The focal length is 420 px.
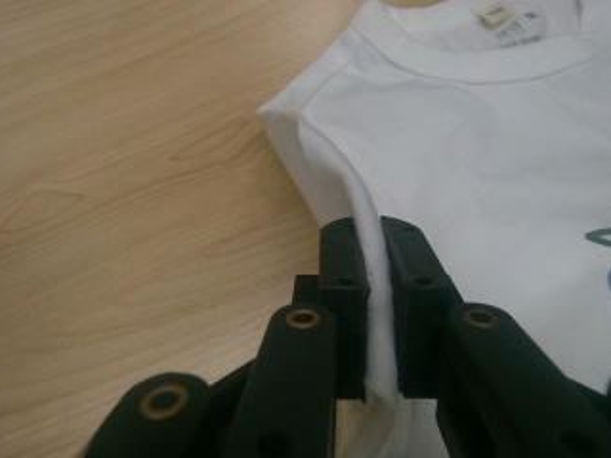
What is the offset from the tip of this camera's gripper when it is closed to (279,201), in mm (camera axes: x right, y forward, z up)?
(-25, 54, 19)

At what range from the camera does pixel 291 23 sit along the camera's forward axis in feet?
0.70

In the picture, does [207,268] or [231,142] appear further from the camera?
[231,142]

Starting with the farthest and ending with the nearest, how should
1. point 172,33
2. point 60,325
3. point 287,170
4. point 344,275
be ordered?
point 172,33 > point 287,170 > point 60,325 > point 344,275

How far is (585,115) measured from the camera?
176mm

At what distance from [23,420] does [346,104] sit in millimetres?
166

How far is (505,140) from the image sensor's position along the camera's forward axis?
0.565ft

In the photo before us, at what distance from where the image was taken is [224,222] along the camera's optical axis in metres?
0.16

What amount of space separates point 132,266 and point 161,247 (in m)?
0.01

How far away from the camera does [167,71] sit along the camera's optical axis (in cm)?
20.0

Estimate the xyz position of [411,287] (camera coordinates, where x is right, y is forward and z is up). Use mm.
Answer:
(19, 74, -10)

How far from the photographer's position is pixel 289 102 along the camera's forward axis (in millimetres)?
186

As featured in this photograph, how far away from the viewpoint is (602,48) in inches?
7.59

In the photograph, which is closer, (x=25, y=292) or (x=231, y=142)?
(x=25, y=292)

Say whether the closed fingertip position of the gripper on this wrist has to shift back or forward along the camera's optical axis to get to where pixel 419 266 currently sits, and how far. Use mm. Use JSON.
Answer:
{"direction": "back", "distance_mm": 31}

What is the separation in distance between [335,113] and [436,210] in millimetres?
63

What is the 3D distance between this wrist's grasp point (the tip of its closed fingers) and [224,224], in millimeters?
69

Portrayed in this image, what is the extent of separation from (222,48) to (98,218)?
0.336ft

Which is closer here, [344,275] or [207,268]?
[344,275]

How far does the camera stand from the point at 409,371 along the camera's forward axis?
76 millimetres

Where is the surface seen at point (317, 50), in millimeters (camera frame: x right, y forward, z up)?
(6, 205, 89)

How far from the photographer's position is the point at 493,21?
203mm

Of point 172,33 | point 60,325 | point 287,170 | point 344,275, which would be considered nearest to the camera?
point 344,275

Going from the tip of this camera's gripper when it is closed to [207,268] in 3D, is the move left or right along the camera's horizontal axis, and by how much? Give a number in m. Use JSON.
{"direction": "left", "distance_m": 0.051}

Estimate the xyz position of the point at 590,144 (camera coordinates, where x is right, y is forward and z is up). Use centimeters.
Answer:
(12.1, 16.9, 3.6)

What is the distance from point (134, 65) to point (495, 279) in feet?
0.61

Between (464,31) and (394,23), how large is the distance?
0.04 meters
